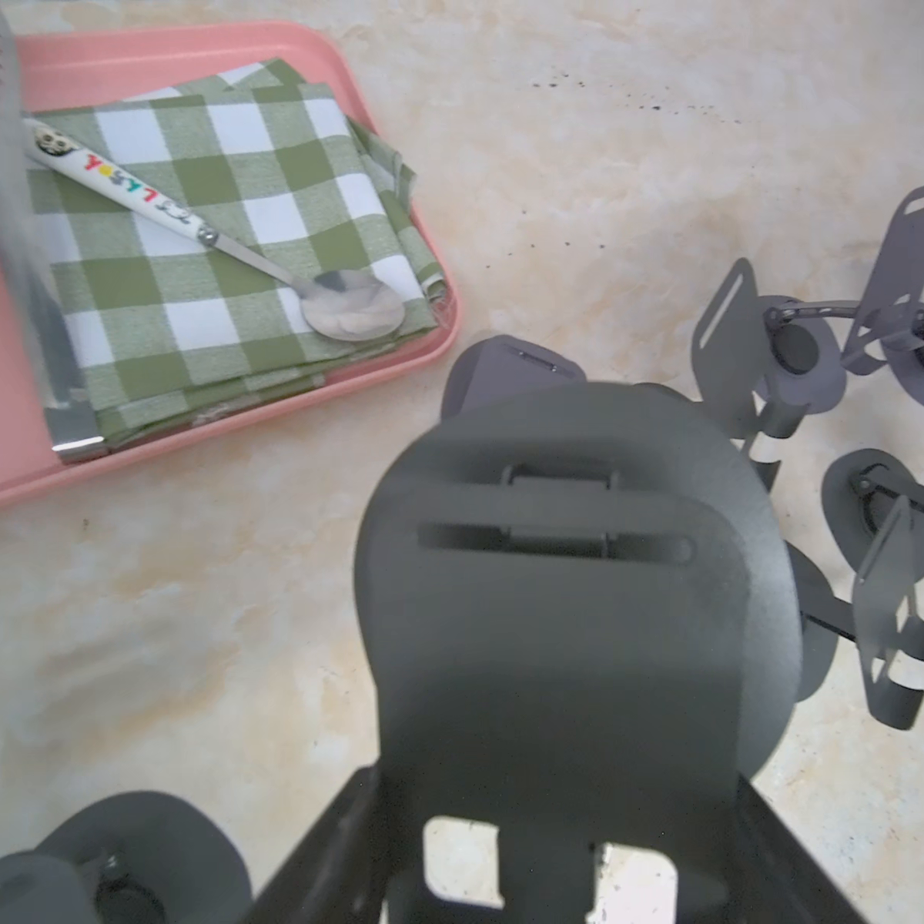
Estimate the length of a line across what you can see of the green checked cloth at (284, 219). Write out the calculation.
Actual size ≈ 16.9 cm
Edge pixels: (58, 286), (411, 182)
Apparent size = √((411 - 58)² + (286 - 182)²) = 368 px
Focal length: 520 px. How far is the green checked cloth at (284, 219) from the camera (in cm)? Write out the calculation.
Distance from the camera = focal length · actual size / apparent size = 520 · 16.9 / 368 = 23.9 cm
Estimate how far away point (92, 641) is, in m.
0.202
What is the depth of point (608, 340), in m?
0.309
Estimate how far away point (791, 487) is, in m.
0.312
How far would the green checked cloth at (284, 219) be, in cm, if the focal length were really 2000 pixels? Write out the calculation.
Distance from the camera = focal length · actual size / apparent size = 2000 · 16.9 / 368 = 91.8 cm
